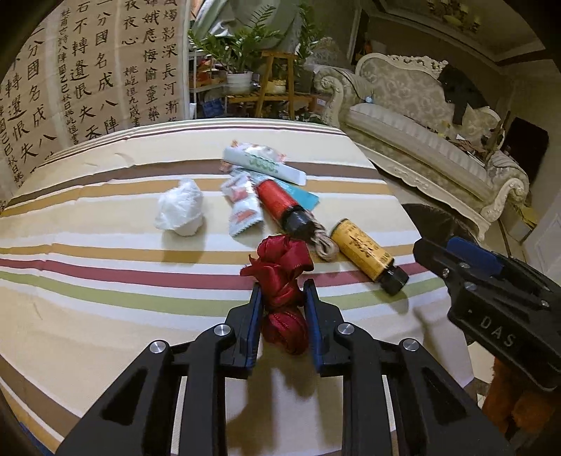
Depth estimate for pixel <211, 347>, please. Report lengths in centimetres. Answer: 6.6 centimetres
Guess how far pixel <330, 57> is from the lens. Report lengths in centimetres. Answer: 248.6 centimetres
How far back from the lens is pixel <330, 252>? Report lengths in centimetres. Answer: 15.7 centimetres
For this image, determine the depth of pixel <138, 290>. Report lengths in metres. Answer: 0.126 metres
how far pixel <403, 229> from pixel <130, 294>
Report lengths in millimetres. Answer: 253 millimetres
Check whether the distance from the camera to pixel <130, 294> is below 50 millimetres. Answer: no
